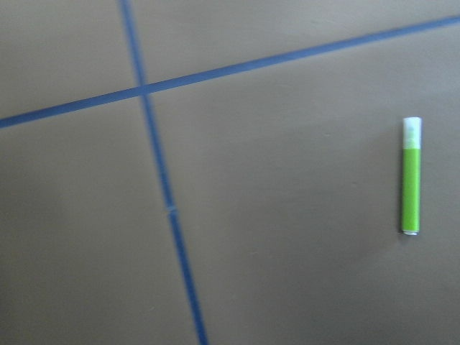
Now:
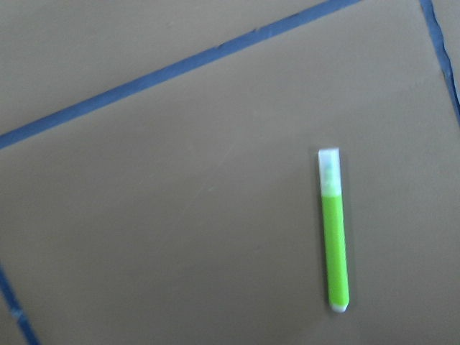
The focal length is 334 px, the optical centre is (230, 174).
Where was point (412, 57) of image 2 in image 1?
out of view
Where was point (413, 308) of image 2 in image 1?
out of view
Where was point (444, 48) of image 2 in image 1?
out of view
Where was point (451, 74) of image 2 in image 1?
out of view
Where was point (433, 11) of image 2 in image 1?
out of view
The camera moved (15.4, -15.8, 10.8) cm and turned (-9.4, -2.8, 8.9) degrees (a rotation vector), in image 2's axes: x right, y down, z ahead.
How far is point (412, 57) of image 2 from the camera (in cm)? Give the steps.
Match in image 1: out of view, so can't triangulate
Depth by eye ≈ 25.0 cm
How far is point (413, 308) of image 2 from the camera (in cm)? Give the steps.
Match in image 1: out of view, so can't triangulate
Depth by eye ≈ 27.0 cm
